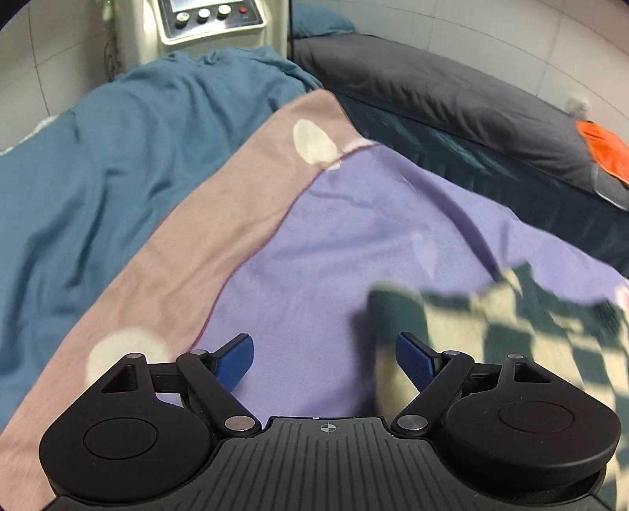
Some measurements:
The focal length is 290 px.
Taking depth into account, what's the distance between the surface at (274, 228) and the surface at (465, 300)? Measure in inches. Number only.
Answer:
6.7
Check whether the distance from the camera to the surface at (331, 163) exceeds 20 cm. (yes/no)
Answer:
Yes
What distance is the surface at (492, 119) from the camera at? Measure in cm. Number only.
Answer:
61.7
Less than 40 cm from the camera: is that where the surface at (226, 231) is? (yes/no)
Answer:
Yes
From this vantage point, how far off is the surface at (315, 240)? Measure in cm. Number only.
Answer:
25.7
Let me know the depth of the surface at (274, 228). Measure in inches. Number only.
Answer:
10.1
